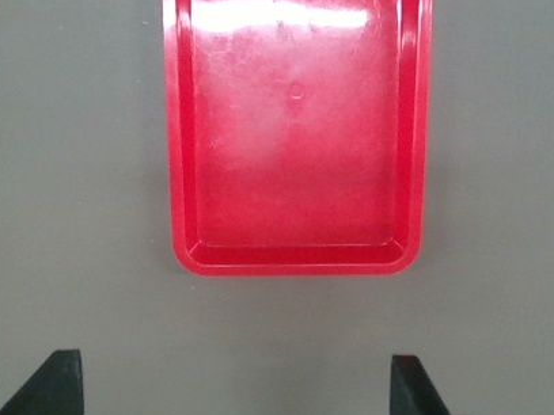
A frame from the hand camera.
- the spot at pixel x=213, y=239 observed depth: 23 inches.
- estimated depth of the red tray located at x=300, y=111: 22 inches.
- depth to the spot at pixel x=249, y=6: 21 inches.
- the tape located at x=521, y=236 camera depth: Not found.
